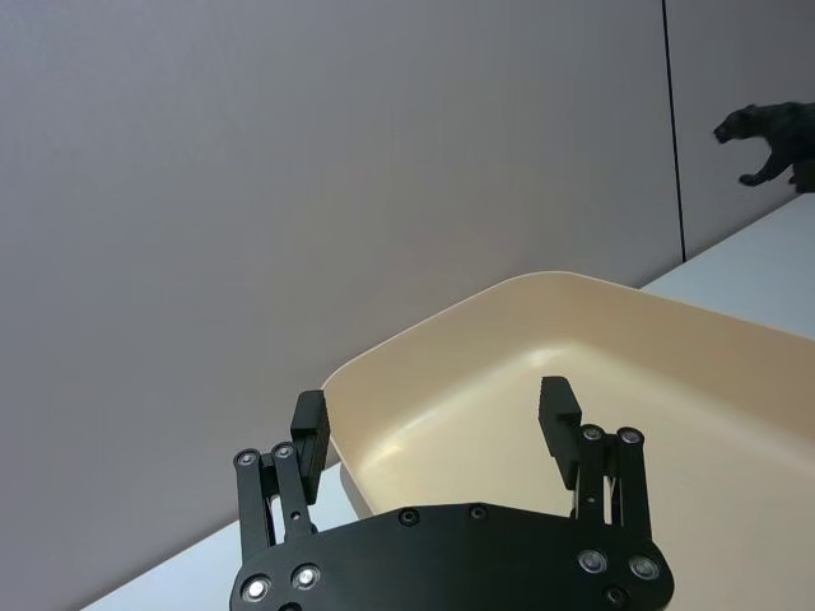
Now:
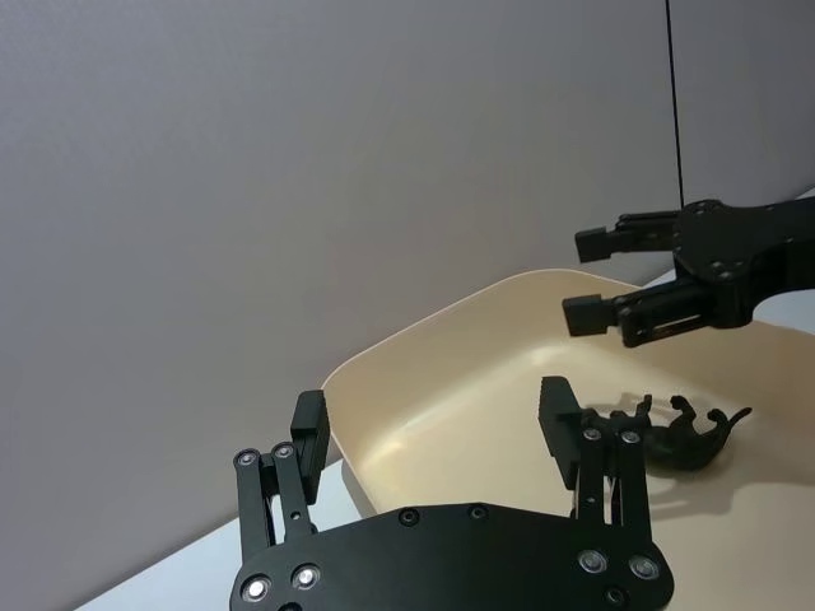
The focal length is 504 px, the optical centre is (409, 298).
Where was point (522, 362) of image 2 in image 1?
[523, 362]
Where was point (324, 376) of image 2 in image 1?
[325, 376]
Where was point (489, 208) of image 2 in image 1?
[489, 210]
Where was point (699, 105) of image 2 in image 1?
[698, 107]
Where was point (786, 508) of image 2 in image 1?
[784, 508]
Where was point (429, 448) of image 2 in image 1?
[430, 449]
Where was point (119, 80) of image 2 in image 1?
[122, 84]
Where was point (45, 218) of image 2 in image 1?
[49, 220]
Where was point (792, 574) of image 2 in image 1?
[790, 573]
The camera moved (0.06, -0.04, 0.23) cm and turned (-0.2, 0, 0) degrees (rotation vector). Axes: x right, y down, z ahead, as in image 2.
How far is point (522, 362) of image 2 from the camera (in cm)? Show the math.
Match in image 1: (523, 362)
Lens distortion: small
Corrected for the turn = (523, 362) rotated by (0.2, 0, 0) degrees = (523, 360)
Shift in y = 360 − 362 = -2 px, too small to triangulate
Estimated depth ≈ 45.4 cm
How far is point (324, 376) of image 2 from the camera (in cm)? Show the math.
Match in image 1: (325, 376)
Lens distortion: small
Corrected for the turn = (325, 376) rotated by (0.2, 0, 0) degrees = (325, 374)
Shift in y = 374 − 376 = -2 px, too small to triangulate
Estimated depth ≈ 39.4 cm
